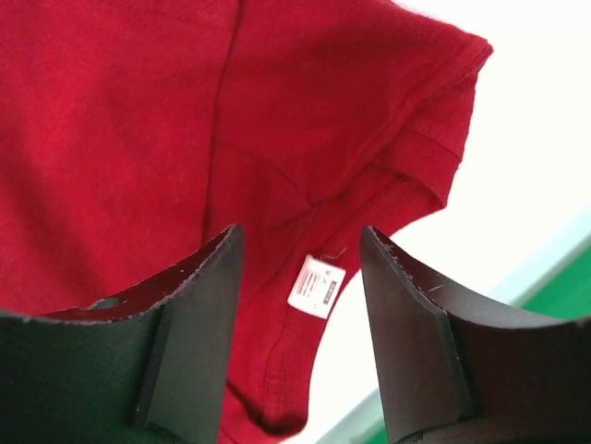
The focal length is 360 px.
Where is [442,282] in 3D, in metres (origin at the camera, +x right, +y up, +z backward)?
(0.035, -0.017, -0.088)

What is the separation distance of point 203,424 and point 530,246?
9.08 inches

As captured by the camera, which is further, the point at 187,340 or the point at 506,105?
the point at 506,105

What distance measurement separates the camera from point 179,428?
8.3cm

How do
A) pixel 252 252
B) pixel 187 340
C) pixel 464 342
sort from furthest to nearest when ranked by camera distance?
1. pixel 252 252
2. pixel 187 340
3. pixel 464 342

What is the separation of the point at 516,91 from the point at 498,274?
0.376ft

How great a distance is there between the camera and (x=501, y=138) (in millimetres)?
217

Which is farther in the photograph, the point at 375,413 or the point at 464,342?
the point at 375,413

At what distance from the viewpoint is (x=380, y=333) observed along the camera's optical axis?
0.368 ft

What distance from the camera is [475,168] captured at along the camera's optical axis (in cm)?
21.8

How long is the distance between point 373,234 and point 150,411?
0.086m

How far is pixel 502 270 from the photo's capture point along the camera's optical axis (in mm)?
239

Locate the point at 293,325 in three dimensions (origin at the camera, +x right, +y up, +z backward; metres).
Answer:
(-0.004, -0.068, -0.216)

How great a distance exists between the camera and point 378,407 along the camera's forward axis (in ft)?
0.797

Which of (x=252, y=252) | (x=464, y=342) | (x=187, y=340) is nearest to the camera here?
(x=464, y=342)

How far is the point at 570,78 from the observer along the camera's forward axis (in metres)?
0.217

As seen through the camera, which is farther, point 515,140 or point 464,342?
point 515,140

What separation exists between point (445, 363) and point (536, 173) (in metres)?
0.208

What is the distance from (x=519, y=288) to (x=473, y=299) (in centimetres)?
20.6

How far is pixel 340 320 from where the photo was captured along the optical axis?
0.731 ft

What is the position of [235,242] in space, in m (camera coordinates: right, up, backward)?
(-0.023, -0.011, -0.131)

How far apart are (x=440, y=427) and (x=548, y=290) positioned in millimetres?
228

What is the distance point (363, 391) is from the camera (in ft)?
0.783
